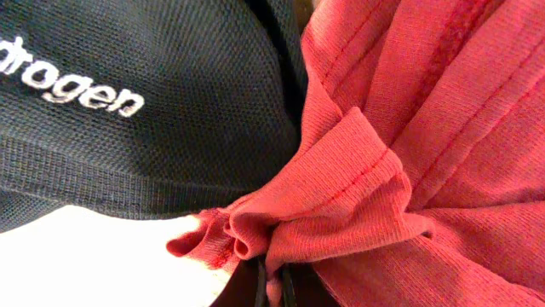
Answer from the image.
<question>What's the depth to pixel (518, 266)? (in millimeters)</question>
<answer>I'd say 83mm.</answer>
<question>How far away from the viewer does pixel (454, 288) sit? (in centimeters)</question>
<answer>Its depth is about 7.7cm.</answer>
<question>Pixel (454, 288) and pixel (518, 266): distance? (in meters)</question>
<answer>Close to 0.024m.</answer>
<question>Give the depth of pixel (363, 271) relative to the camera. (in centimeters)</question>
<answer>Its depth is about 8.3cm.</answer>
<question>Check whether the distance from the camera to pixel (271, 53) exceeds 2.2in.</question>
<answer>Yes</answer>
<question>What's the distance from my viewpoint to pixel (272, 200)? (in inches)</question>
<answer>It's 3.1in away.</answer>
